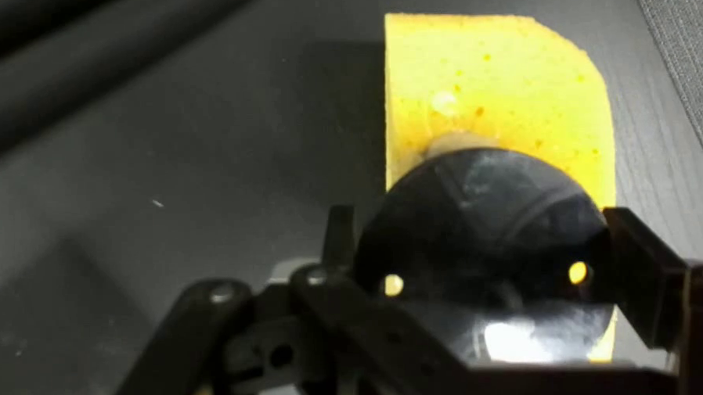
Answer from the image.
> Please tell me the depth of the spot at (142, 149) as seen from the camera.
24.6cm
> How far does the spot at (571, 333) lie from the point of view of this shot?
14.4cm
> Depth comparison between the spot at (117, 231) and the spot at (478, 360): which is farther?
the spot at (117, 231)
> What's the range from the camera to the spot at (106, 393)?
25.5cm
> Work out how far the spot at (184, 258) is from the camera's viewpoint.
25.2cm
> What depth would a depth sensor at the camera report for the spot at (156, 212)?
24.9cm
> how far apart the spot at (571, 333) and the spot at (156, 212)
17.6cm
